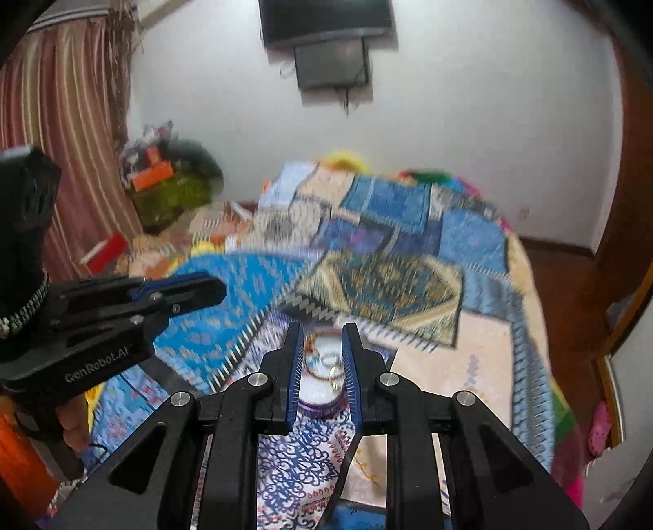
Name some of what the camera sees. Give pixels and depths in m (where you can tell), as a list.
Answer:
- patchwork bedspread [429,359]: 0.264 m
- striped curtain [61,122]
- jewelry tin [322,391]: 0.214 m

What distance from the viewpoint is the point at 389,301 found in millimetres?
340

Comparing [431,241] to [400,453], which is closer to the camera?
[400,453]

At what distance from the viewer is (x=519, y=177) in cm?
110.6

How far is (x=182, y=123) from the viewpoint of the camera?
4.815 ft

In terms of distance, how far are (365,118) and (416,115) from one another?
29.6 centimetres

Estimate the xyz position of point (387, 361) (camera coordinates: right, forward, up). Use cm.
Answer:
(8.0, 26.9, -10.5)

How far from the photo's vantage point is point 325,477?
0.530ft

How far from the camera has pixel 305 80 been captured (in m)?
1.089

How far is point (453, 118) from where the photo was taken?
3.474ft

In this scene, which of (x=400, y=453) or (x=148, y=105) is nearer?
(x=400, y=453)

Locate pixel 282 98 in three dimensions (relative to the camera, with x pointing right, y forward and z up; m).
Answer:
(-0.210, 1.248, 1.029)

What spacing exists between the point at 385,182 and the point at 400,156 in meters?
0.713

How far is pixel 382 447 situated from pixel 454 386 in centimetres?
11.3

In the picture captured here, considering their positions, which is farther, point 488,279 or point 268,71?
point 268,71

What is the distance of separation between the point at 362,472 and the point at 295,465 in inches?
2.39

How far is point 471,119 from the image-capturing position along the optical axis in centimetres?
102.6

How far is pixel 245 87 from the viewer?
1237mm
